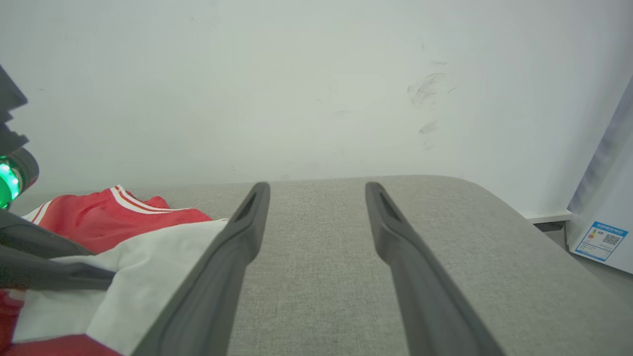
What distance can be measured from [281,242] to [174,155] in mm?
449

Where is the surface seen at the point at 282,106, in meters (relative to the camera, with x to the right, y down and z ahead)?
(-0.074, -0.153, 0.539)

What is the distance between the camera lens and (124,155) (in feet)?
1.872

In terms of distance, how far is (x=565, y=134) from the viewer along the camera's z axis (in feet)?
1.993

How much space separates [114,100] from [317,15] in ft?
1.537

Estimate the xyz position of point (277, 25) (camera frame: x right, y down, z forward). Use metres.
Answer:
(-0.074, -0.292, 0.468)

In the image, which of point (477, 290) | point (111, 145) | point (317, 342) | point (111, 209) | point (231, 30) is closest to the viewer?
point (317, 342)

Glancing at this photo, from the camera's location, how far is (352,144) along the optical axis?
23.16 inches

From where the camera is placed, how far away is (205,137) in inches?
22.15

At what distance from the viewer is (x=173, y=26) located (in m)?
0.459

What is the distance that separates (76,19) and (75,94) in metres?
0.152

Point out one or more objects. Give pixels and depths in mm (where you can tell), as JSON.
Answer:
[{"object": "label", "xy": [601, 240]}, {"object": "garment", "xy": [114, 222], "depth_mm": 278}, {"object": "pale wall", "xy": [316, 73], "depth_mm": 511}]

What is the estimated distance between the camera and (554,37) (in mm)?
498

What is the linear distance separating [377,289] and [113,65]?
2.079ft

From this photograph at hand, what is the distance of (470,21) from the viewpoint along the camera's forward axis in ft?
1.563

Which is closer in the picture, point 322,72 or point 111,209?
point 111,209

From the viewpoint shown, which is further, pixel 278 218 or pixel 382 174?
pixel 382 174

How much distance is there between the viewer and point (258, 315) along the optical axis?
195mm
